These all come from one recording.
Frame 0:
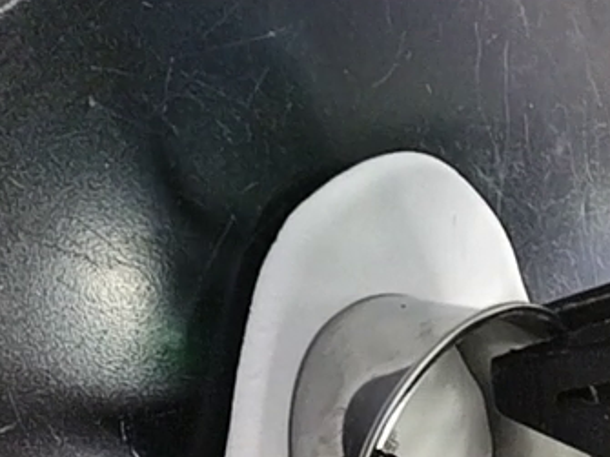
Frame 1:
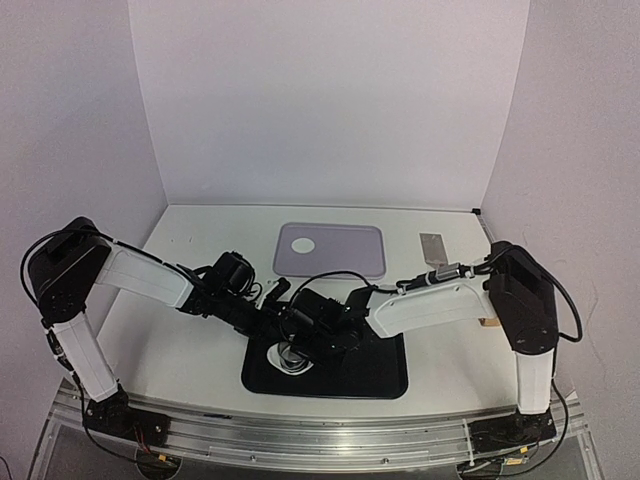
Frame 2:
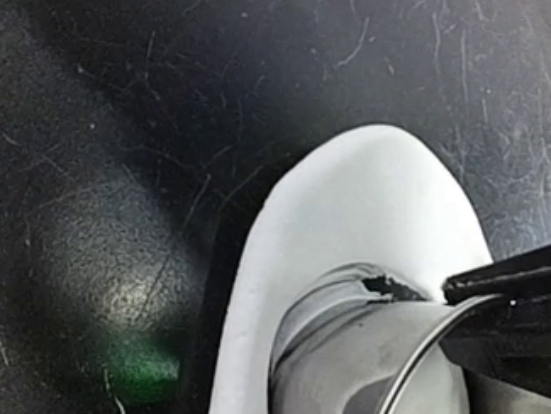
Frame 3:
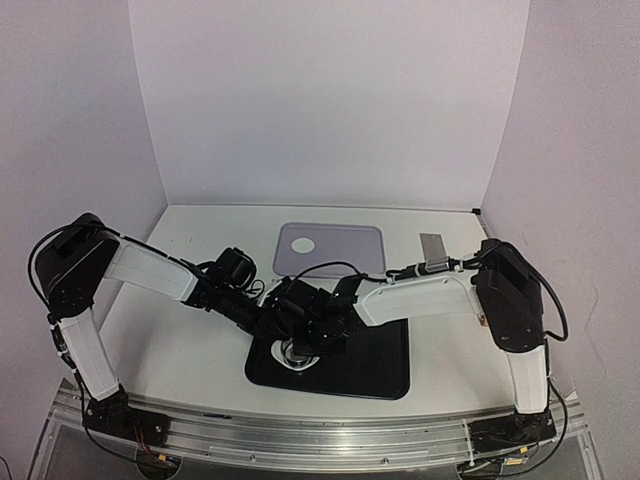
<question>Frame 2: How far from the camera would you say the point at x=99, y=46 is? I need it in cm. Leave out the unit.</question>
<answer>10.7</answer>
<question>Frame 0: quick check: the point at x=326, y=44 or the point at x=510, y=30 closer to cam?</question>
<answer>point at x=326, y=44</answer>
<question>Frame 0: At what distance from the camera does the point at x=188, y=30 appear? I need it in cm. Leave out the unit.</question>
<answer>11.1</answer>
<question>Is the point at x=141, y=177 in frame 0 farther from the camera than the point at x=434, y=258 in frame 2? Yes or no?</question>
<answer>No.</answer>
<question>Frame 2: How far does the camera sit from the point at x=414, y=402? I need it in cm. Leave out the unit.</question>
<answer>13.1</answer>
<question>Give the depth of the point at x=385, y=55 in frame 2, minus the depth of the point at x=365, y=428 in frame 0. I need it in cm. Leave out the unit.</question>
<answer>4.9</answer>
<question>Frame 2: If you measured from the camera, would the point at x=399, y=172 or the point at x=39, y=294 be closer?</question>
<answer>point at x=39, y=294</answer>
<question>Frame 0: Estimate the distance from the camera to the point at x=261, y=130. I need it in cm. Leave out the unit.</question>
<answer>12.0</answer>
